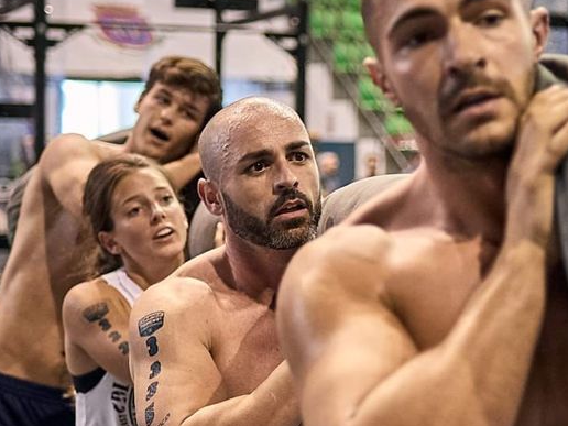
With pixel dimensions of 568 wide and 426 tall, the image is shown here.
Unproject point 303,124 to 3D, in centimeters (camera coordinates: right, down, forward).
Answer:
(3, -16, 227)

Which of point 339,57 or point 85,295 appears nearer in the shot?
point 85,295

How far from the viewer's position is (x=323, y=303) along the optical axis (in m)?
1.33

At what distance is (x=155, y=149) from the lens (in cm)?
325

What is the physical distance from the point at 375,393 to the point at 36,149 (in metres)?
4.99

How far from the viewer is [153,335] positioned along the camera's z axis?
210 centimetres

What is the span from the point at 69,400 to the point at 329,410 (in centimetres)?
218

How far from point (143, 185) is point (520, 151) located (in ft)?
5.28

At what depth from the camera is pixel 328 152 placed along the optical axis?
12.3m

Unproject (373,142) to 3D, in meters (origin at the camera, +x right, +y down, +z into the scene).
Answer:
(0.98, -0.77, 13.84)

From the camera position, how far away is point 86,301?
2713 mm

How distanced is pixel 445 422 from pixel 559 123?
31 centimetres

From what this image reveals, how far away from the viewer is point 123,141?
3.69m

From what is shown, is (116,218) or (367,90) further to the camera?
(367,90)

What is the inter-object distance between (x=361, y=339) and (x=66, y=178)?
2.03m

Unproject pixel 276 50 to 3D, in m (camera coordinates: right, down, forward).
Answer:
(-0.07, -1.75, 13.71)

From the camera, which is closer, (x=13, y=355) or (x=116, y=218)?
(x=116, y=218)

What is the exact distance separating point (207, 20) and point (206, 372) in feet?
38.7

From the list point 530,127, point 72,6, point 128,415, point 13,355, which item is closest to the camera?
point 530,127

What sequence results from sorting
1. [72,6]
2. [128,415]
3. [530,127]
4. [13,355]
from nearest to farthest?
[530,127] < [128,415] < [13,355] < [72,6]

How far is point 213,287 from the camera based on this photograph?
222 centimetres

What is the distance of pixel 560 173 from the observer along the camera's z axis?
122 cm

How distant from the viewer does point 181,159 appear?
3265 millimetres
